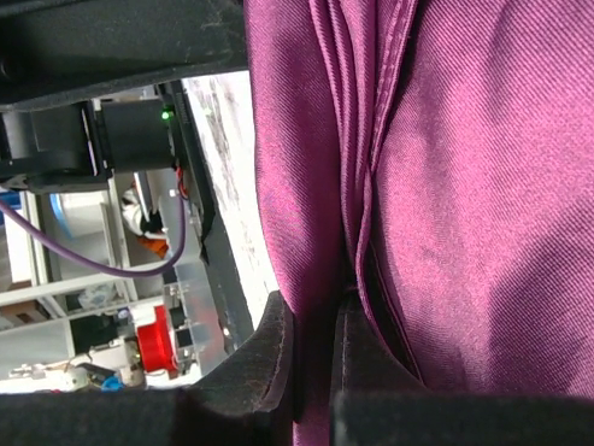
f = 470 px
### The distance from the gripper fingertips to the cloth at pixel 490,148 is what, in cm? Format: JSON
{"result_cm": 7.9}

